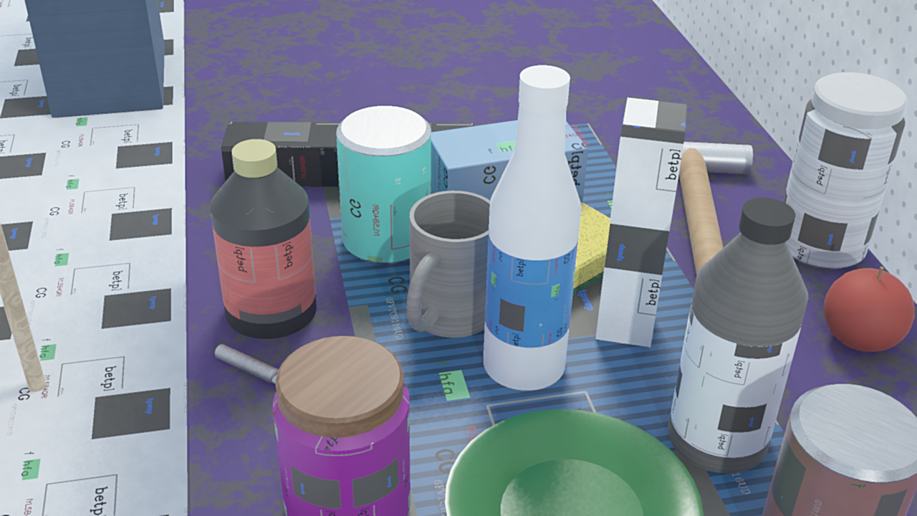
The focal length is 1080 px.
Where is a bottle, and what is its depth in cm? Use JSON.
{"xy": [533, 242], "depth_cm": 68.9}
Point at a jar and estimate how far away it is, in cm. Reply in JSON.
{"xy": [842, 167], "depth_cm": 82.7}
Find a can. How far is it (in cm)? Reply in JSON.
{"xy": [382, 180], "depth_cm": 83.0}
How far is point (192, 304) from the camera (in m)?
0.84
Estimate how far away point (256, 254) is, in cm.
75.9
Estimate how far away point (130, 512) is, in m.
1.56
